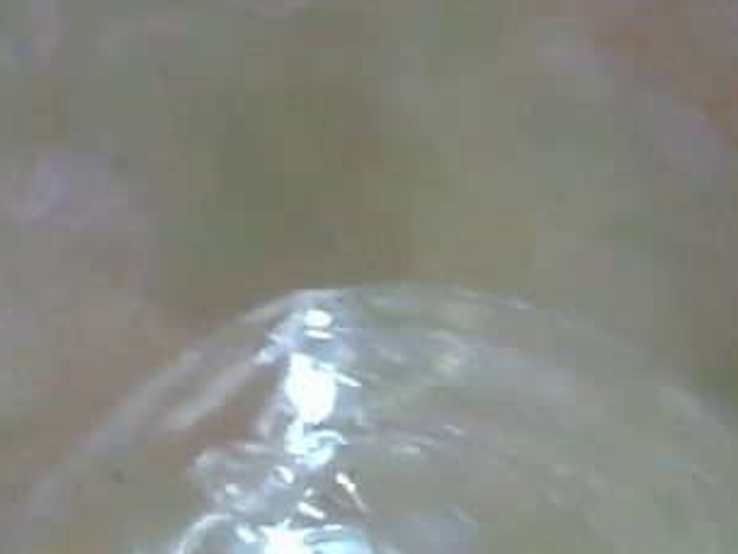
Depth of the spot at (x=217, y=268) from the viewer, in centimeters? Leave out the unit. 11.5
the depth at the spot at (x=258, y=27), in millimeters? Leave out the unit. 104
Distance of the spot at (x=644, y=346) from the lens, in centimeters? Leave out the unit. 9.4
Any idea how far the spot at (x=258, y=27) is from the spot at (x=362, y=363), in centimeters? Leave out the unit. 3.8
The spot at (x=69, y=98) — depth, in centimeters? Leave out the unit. 11.8
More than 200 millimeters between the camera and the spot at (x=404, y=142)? no
